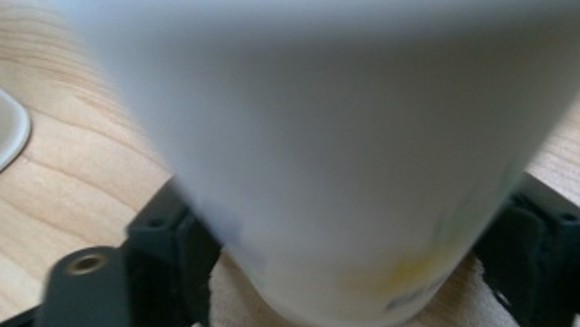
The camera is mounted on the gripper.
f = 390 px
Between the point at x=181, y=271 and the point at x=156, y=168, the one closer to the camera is the point at x=181, y=271.
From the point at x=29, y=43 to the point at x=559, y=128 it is 191 millimetres.
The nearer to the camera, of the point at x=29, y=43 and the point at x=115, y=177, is the point at x=115, y=177.
